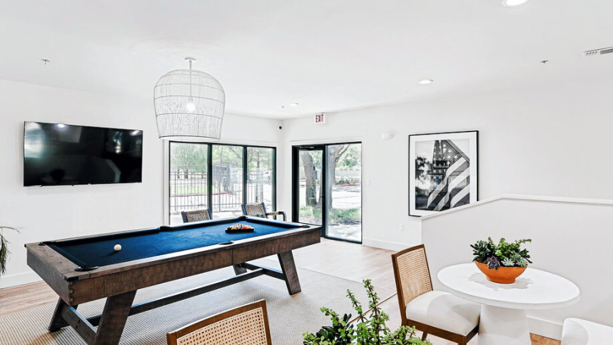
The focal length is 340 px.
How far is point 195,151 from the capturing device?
598 centimetres

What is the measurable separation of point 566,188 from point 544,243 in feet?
6.28

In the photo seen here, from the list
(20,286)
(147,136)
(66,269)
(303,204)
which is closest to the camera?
(66,269)

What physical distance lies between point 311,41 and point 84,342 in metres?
3.09

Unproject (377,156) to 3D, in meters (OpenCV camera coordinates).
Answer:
(1.23, -0.27, 6.00)

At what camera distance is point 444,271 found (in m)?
2.23

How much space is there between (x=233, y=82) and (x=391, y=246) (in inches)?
145

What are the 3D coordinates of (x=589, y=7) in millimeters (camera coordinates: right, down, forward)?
(1831, -1066, 2288)

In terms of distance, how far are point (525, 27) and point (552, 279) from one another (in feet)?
5.95

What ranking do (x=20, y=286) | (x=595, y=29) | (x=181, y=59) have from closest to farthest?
1. (x=595, y=29)
2. (x=181, y=59)
3. (x=20, y=286)

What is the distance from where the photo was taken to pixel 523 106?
4.49 meters

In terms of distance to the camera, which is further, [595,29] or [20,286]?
[20,286]

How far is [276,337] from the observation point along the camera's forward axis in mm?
2820

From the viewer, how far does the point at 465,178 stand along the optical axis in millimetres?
4950

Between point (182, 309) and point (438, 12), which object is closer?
point (438, 12)

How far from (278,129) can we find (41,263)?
17.7 ft

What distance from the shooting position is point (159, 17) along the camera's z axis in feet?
7.84

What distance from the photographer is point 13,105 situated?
13.3ft

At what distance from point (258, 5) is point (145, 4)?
2.35ft

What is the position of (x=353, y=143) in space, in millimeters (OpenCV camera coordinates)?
(866, -536, 6407)

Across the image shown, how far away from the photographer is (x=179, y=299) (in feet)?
9.89

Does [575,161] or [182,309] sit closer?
[182,309]

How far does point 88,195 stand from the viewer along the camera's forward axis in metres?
4.60
